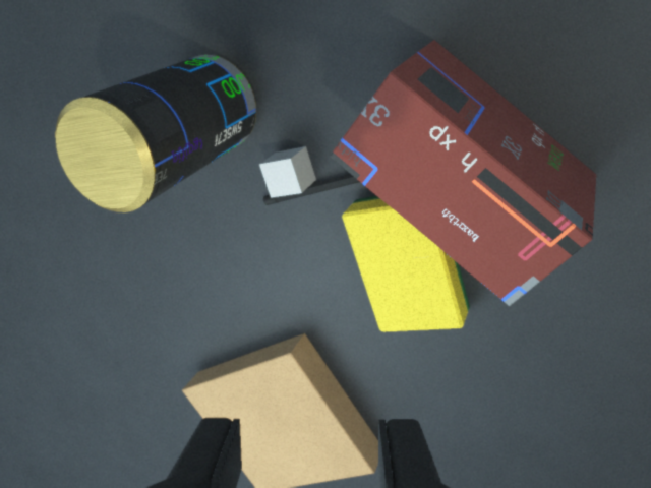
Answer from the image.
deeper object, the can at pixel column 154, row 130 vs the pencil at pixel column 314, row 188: pencil
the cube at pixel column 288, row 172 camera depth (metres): 0.397
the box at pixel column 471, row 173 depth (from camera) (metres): 0.284
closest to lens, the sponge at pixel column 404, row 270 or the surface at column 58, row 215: sponge at pixel column 404, row 270
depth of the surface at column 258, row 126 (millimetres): 419
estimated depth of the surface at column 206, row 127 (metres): 0.357
